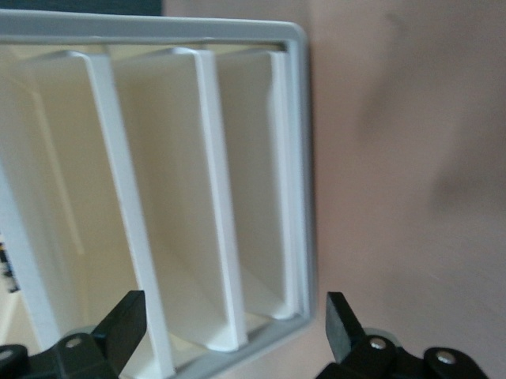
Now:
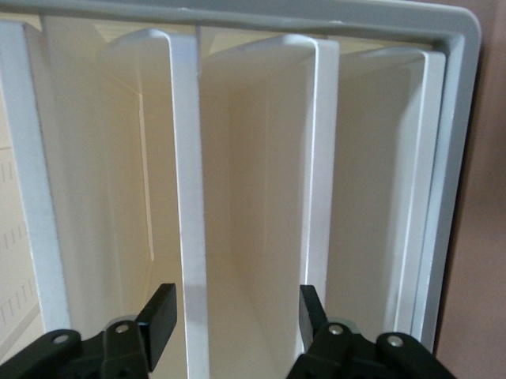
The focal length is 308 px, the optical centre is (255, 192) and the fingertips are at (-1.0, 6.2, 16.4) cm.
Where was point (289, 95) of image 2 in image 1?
[184, 88]
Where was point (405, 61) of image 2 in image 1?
[261, 58]
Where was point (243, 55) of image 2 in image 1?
[141, 61]
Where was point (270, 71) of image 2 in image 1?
[166, 68]
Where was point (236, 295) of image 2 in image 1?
[170, 264]
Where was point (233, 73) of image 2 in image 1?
[134, 71]
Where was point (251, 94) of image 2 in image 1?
[150, 88]
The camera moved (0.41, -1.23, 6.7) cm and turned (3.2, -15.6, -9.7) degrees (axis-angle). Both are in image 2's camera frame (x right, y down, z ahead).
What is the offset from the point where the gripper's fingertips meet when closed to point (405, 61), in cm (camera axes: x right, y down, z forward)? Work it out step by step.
In image 1: (261, 58)
Lens distortion: small
Corrected for the turn = (261, 58) rotated by (-3.2, 15.6, 9.7) degrees = (368, 82)
Shift in x = 368 - 405 = -37 px
Pixels from centre = 368 - 255 = 113 px
Depth = (focal length × move right - pixels from centre × move ahead) / shift = (308 × 0.41 - 113 × 6.7) / (-37) = (126.28 - 757.1) / (-37) = -630.82 / (-37) = 17.0 cm
Right of the camera ≈ 8.5 cm
Down from the camera ≈ -7.4 cm
Offset = (right, down, depth) - fingertips = (8.5, -7.4, 17.0) - (-1.0, 6.2, 16.4) = (9.5, -13.6, 0.6) cm
Would closing now pinch that exact spot? no
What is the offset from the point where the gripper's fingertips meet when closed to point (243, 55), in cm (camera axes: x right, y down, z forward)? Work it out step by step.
In image 1: (141, 61)
Lens distortion: small, but the point shifts too little to triangulate reliably
Depth by eye ≈ 17.2 cm
Right of the camera = (x - centre x) × depth / focal length = (243 - 255) × 17.2 / 308 = -0.7 cm
Down from the camera = (y - centre y) × depth / focal length = (55 - 192) × 17.2 / 308 = -7.7 cm
Offset = (right, down, depth) - fingertips = (-0.7, -7.7, 17.2) - (-1.0, 6.2, 16.4) = (0.3, -13.9, 0.8) cm
Would closing now pinch that exact spot? no
